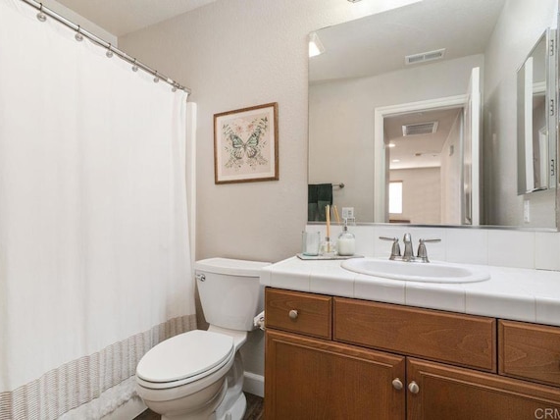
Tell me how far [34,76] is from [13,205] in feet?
1.76

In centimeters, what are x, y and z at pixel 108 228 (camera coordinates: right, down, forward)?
(-86, 9, 139)

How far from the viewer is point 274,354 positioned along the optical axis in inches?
44.7

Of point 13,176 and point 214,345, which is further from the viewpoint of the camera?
point 214,345

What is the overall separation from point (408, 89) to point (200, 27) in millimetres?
1467

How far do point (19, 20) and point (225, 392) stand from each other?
6.07 ft

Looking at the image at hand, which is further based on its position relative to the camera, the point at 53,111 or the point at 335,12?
the point at 335,12

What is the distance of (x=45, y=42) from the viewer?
3.81 feet

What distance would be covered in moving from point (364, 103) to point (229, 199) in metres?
0.99

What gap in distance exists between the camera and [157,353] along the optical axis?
1288mm

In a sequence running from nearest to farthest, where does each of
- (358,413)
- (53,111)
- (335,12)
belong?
1. (358,413)
2. (53,111)
3. (335,12)

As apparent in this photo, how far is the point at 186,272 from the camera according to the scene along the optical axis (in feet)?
5.99

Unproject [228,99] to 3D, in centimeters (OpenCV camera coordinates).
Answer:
(-35, -74, 189)

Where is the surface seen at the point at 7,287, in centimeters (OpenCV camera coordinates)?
(-101, 29, 101)

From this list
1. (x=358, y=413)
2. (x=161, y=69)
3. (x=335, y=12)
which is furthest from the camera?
(x=161, y=69)

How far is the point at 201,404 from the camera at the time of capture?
3.99 ft

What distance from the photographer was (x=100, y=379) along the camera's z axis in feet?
4.41

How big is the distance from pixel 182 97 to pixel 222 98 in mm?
265

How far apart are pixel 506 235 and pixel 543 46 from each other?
765mm

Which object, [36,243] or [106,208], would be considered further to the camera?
[106,208]

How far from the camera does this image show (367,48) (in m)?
1.54

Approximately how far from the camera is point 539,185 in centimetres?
119

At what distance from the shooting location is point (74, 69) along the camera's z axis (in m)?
1.27
